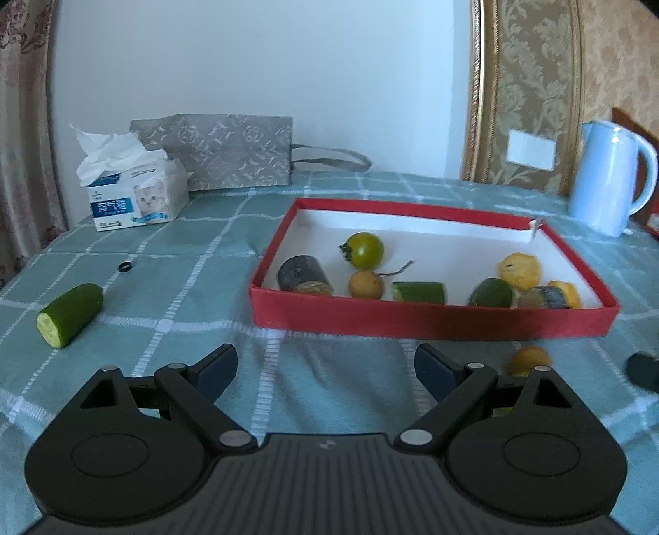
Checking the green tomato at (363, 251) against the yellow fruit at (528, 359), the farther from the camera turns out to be the green tomato.
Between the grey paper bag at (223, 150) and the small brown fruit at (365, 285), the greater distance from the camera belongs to the grey paper bag.
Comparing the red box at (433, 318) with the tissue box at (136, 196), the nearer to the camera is the red box.
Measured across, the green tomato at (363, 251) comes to 3.5 centimetres.
